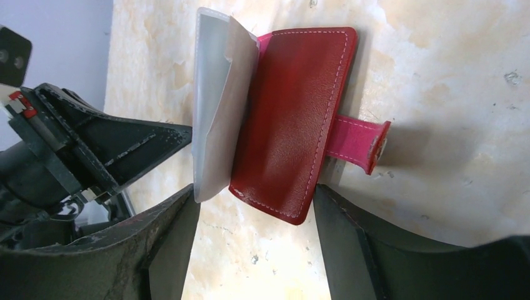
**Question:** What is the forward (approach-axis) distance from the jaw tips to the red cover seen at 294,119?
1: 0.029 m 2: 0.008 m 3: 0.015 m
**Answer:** 1

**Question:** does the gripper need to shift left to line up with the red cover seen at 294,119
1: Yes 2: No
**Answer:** 2

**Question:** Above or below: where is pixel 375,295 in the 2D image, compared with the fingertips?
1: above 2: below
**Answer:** 2

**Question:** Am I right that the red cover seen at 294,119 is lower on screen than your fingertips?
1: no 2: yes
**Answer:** 1

